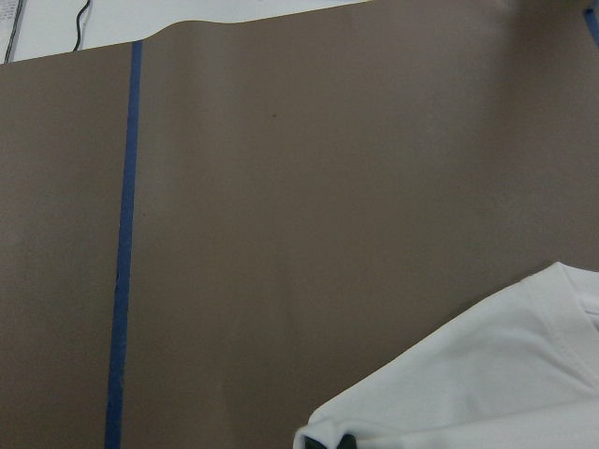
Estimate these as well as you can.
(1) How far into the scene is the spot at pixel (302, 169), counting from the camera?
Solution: Close to 33.2 centimetres.
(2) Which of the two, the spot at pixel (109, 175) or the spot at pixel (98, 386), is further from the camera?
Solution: The spot at pixel (109, 175) is further away.
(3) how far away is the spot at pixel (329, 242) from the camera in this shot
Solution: I'd say 30.4 centimetres.
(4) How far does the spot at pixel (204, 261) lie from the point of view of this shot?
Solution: It's roughly 30.7 centimetres from the lens.
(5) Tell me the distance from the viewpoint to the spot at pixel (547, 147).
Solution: Somewhere near 31.9 centimetres.
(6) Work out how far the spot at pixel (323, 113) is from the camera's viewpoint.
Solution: About 35.3 centimetres from the camera.
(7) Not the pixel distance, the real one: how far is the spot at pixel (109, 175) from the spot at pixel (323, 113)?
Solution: About 17.9 centimetres.
